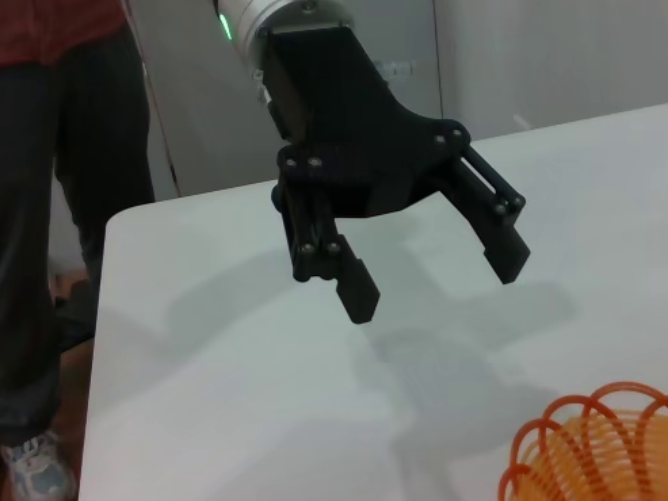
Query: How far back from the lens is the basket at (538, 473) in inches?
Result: The basket at (538, 473) lies at roughly 13.0 inches from the camera.
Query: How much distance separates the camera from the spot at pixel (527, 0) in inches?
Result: The camera sees the spot at pixel (527, 0) at a depth of 62.1 inches.
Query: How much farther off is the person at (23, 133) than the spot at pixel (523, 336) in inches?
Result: Relative to the spot at pixel (523, 336), the person at (23, 133) is further back by 26.3 inches.
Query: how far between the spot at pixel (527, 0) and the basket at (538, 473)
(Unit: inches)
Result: The actual distance between the spot at pixel (527, 0) and the basket at (538, 473) is close to 55.2 inches.
